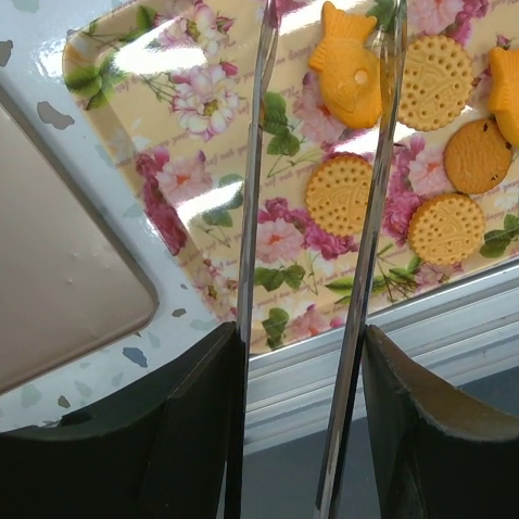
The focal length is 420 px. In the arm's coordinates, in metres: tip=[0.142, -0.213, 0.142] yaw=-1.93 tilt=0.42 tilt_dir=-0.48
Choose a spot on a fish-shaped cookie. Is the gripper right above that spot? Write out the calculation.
Fish-shaped cookie: pixel (345, 75)
Spot straight below the gripper: (295, 217)
Gap right in the image ~ 0.026 m
Gap up in the image ~ 0.081 m
Image right, in the arm's axes = (cos(yaw), sin(yaw)) = (cos(-1.93), sin(-1.93)) = (-0.352, -0.936)
Image up, in the arm's axes = (-sin(yaw), cos(yaw)) = (0.936, -0.352)
Move = gap right * image right + gap up * image up = 0.026 * (-0.352, -0.936) + 0.081 * (0.936, -0.352) = (0.067, -0.053) m
Goal = tip + move = (0.142, -0.213) + (0.067, -0.053) = (0.209, -0.266) m
Length of the move = sqrt(0.067**2 + (-0.053)**2) = 0.085 m
Lined up (within 0.02 m)? 0.085 >= 0.02, so no
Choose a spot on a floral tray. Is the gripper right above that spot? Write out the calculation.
Floral tray: pixel (283, 242)
Spot straight below the gripper: (295, 217)
Gap right in the image ~ -0.008 m
Gap up in the image ~ -0.017 m
Image right, in the arm's axes = (cos(yaw), sin(yaw)) = (cos(-1.93), sin(-1.93)) = (-0.352, -0.936)
Image up, in the arm's axes = (-sin(yaw), cos(yaw)) = (0.936, -0.352)
Move = gap right * image right + gap up * image up = -0.008 * (-0.352, -0.936) + (-0.017) * (0.936, -0.352) = (-0.013, 0.013) m
Goal = tip + move = (0.142, -0.213) + (-0.013, 0.013) = (0.129, -0.200) m
Length of the move = sqrt((-0.013)**2 + 0.013**2) = 0.018 m
Lined up (within 0.02 m)? 0.018 < 0.02, so yes
